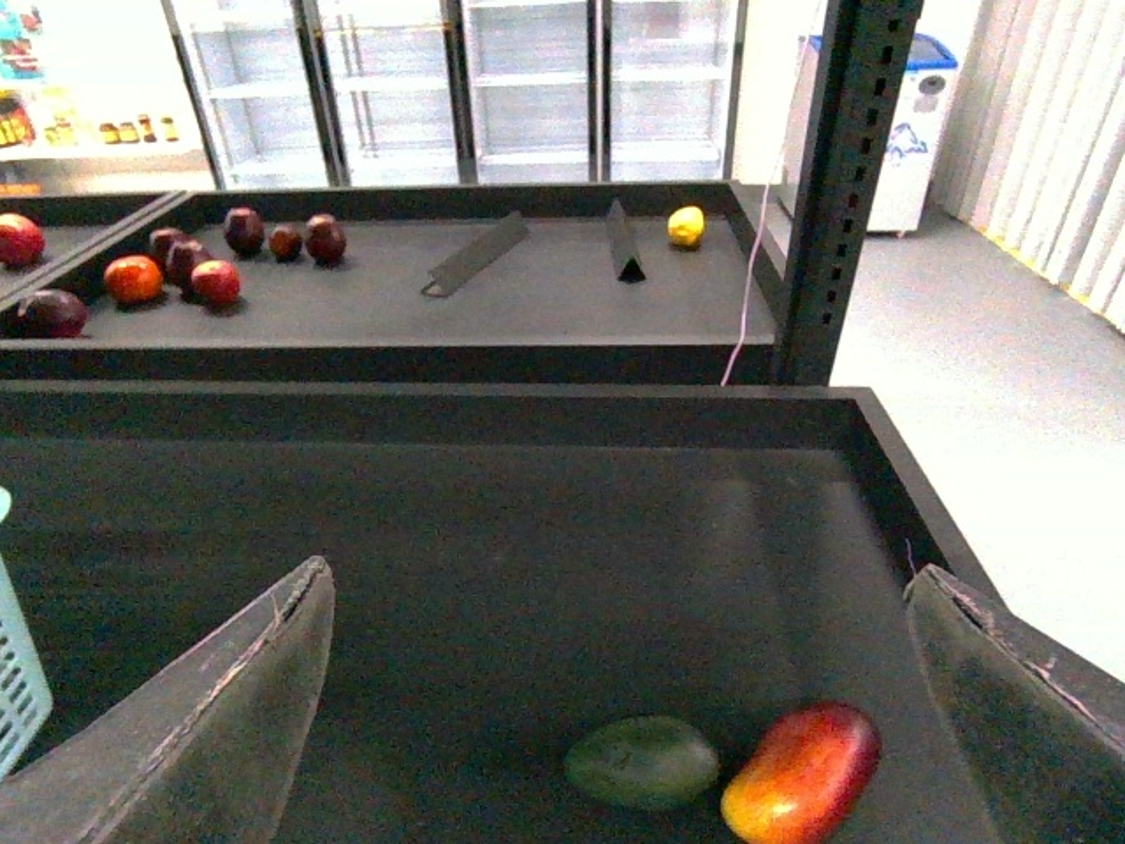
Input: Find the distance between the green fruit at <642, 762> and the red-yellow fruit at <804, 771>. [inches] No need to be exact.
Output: 4 in
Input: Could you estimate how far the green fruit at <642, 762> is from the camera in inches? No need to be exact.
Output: 17 in
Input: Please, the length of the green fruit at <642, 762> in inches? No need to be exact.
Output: 4 in
